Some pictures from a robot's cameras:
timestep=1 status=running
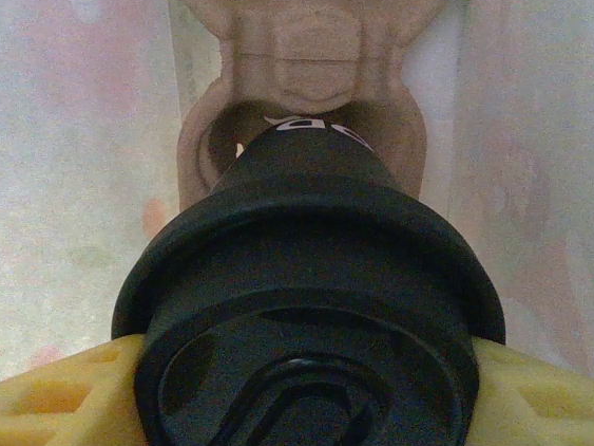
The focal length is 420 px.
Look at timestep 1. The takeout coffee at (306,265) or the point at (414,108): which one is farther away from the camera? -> The point at (414,108).
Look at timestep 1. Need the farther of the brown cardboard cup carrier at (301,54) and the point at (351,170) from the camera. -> The brown cardboard cup carrier at (301,54).
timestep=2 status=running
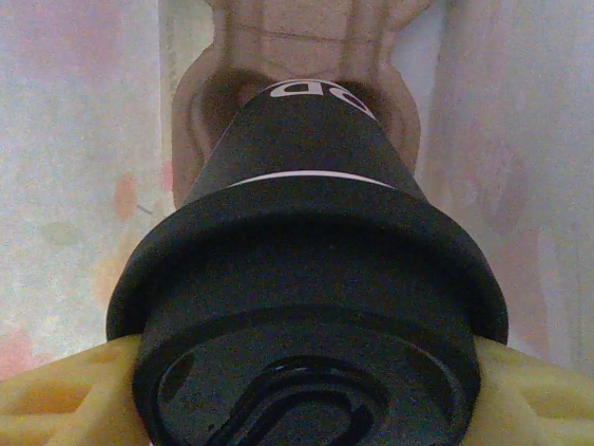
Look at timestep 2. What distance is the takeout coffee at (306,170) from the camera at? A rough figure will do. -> 9cm.
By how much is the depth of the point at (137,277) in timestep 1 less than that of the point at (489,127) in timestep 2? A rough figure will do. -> 13cm.
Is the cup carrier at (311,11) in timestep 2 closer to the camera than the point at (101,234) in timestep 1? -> Yep.
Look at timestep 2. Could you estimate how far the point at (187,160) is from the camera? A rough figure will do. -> 18cm.
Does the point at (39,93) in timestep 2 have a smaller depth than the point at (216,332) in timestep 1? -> Nope.
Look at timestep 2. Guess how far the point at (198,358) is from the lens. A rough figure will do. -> 7cm.
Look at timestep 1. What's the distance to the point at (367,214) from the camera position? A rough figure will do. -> 8cm.
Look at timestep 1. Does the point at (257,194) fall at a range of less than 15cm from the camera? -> Yep.
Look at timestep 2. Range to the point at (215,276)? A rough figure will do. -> 7cm.
